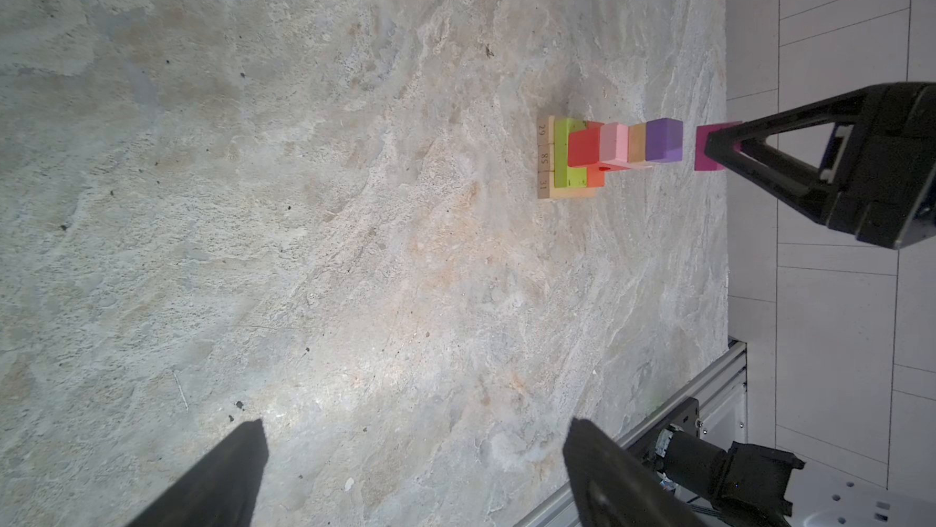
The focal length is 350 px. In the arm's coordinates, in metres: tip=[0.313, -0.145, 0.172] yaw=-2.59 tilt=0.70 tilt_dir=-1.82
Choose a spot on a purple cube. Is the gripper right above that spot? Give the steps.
Purple cube: pixel (663, 146)
Spot straight below the gripper: (283, 317)
Offset right in the picture: about 0.266 m
Offset up in the picture: about 0.117 m
Picture right, in the arm's axes = (cos(yaw), sin(yaw)) = (cos(-2.59), sin(-2.59)) = (-0.852, -0.524)
Picture up, in the arm's axes = (-sin(yaw), cos(yaw)) = (0.524, -0.852)
Move = offset right * picture right + offset up * picture up = 0.266 * (-0.852, -0.524) + 0.117 * (0.524, -0.852) = (-0.165, -0.239) m
Target = tip + move = (0.313, -0.145) + (-0.165, -0.239) = (0.148, -0.384) m
Length of the move = sqrt((-0.165)^2 + (-0.239)^2) = 0.290 m
Lined up (within 0.02 m)? 0.290 >= 0.02, so no
